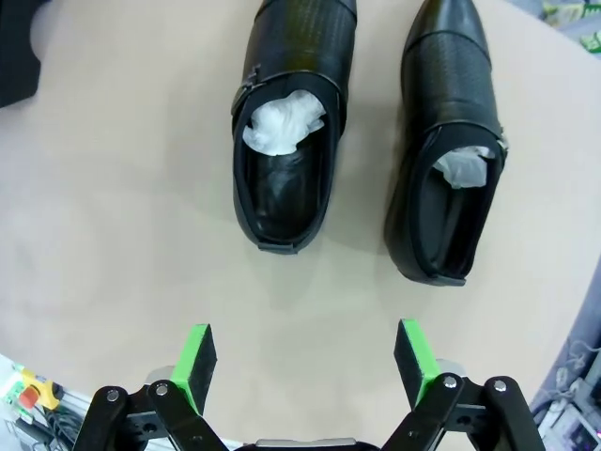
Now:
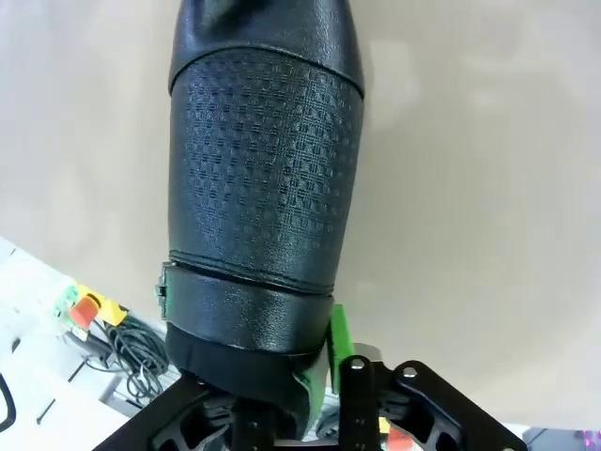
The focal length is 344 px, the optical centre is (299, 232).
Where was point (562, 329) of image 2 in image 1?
[284, 373]
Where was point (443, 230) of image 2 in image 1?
[176, 323]
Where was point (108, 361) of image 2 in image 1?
[51, 446]
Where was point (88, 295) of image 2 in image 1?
[31, 385]
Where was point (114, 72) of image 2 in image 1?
[34, 254]
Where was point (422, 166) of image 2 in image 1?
[155, 295]
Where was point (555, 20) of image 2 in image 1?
[195, 214]
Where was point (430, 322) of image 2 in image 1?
hidden
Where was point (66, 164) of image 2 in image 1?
[15, 296]
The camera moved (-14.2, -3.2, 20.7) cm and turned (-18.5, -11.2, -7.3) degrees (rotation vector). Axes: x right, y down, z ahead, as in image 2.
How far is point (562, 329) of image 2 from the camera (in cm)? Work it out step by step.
In image 1: (284, 373)
Lens distortion: too large to triangulate
Depth ≈ 18.5 cm
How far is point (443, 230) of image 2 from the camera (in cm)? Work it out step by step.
In image 1: (176, 323)
Lens distortion: too large to triangulate
Depth ≈ 17.0 cm
